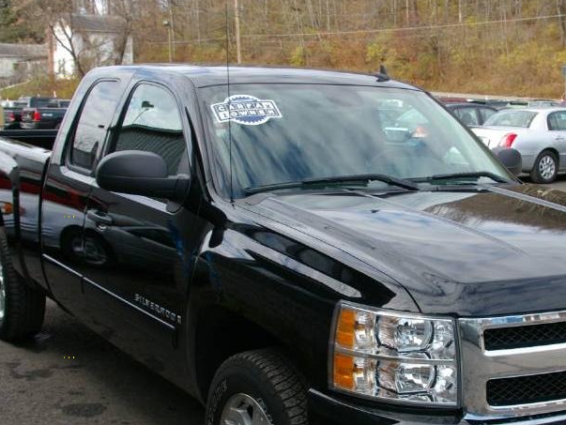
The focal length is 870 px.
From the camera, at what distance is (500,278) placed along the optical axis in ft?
8.91

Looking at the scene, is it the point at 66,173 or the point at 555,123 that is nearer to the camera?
the point at 66,173

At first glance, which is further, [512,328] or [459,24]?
[459,24]

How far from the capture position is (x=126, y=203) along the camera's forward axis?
167 inches

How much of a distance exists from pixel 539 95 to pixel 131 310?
2323 inches

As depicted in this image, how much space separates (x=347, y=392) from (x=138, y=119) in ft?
7.62

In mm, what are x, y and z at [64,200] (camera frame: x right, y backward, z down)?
(-1215, -4994, -65)

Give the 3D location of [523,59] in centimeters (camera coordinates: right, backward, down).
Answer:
(1774, -6367, -1132)

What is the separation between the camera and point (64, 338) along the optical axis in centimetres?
630

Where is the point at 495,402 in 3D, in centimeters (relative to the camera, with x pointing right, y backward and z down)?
(66, -266, 60)

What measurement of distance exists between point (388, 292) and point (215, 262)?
37.8 inches

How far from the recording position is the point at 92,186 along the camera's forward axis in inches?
184

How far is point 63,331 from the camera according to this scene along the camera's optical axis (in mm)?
6480

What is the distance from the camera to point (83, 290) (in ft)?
15.6

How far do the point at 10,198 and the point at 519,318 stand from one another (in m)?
4.06

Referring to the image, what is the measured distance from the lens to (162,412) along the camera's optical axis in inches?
189

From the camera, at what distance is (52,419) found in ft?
15.4

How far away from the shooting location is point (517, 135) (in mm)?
18288

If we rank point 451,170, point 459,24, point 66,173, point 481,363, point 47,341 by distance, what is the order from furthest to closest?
point 459,24, point 47,341, point 66,173, point 451,170, point 481,363

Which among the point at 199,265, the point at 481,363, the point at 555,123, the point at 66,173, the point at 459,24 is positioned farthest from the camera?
the point at 459,24

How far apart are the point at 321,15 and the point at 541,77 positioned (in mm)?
16503

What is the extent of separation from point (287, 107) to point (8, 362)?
2815 millimetres

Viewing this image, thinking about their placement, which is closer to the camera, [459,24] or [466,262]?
[466,262]
